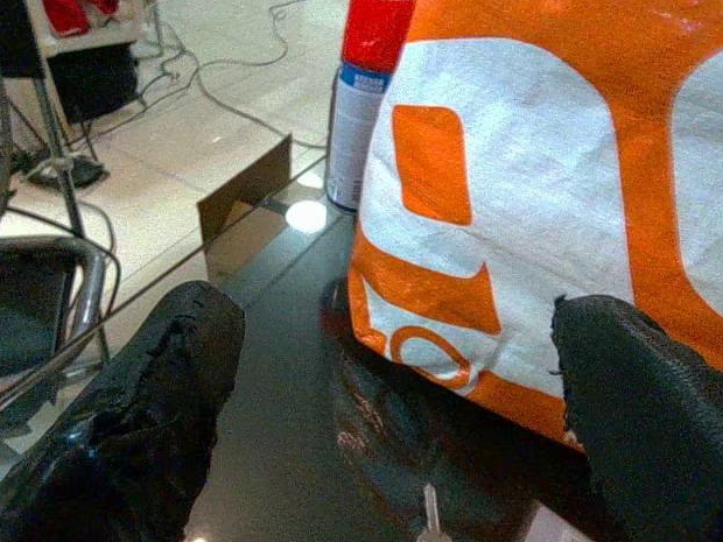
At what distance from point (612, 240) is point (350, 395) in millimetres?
192

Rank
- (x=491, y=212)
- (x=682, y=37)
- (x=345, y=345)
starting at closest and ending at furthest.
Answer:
(x=682, y=37) < (x=491, y=212) < (x=345, y=345)

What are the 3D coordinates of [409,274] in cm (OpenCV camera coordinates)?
(3.2, 0.2, 31.4)

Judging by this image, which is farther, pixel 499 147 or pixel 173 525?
pixel 499 147

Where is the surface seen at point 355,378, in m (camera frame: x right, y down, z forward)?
(-0.005, 0.076, 0.337)

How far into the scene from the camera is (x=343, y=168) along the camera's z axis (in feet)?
1.575

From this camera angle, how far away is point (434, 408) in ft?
1.057

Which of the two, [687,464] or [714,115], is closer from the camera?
[687,464]

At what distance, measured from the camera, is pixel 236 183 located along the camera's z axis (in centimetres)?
86.7

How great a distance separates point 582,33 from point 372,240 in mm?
179

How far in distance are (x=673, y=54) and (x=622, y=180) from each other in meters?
0.052

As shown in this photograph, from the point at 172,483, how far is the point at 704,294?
0.765 feet

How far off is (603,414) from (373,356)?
0.896ft

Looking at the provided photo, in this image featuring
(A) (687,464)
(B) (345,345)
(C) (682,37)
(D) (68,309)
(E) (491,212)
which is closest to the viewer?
(A) (687,464)

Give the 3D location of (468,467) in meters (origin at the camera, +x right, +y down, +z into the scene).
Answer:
(0.066, 0.122, 0.294)

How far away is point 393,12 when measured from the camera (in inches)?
14.56

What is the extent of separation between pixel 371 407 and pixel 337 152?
10.42 inches

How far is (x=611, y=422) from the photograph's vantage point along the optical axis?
82 millimetres

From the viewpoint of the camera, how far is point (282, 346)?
35.3 cm

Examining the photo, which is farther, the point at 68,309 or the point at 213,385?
the point at 68,309

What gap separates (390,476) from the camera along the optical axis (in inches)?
11.28

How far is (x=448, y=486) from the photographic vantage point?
0.284m

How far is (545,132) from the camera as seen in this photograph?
0.717 feet
